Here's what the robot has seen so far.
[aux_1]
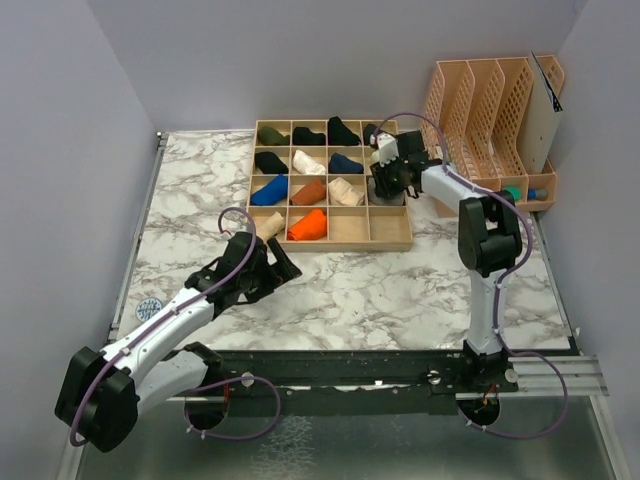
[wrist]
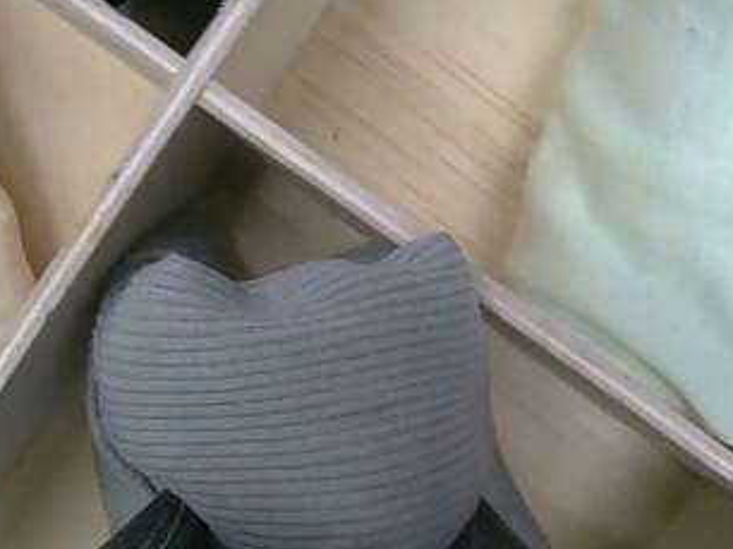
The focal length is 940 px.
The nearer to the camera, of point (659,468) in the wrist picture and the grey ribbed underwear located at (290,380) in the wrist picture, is the grey ribbed underwear located at (290,380) in the wrist picture.
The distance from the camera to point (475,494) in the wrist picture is 0.128 m.
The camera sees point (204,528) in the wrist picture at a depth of 0.122 m.
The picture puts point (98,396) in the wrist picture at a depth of 0.131 m.
